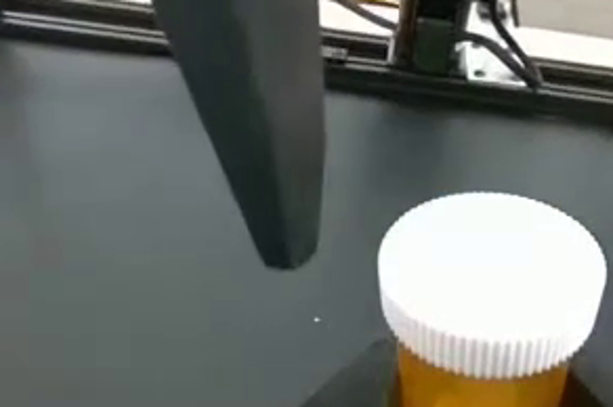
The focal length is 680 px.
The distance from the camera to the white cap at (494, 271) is 8.1 centimetres.
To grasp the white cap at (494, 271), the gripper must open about 2.6 centimetres.
